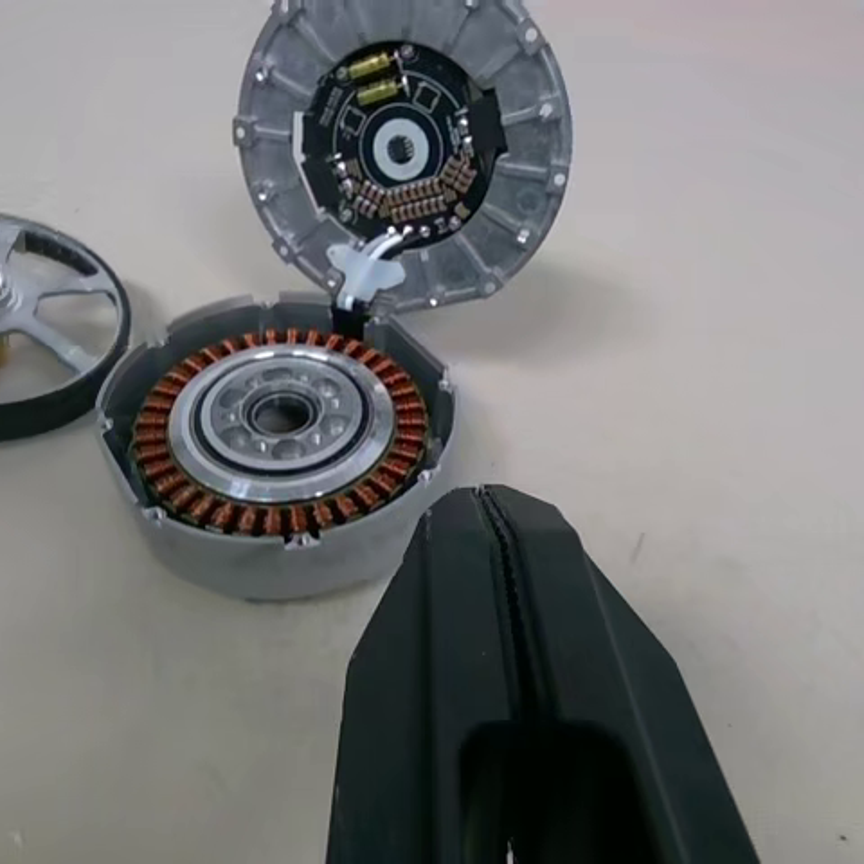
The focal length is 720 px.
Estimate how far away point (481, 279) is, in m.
0.208
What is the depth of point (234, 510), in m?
0.175
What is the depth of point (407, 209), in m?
0.210
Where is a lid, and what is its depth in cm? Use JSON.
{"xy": [400, 134], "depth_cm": 20.0}
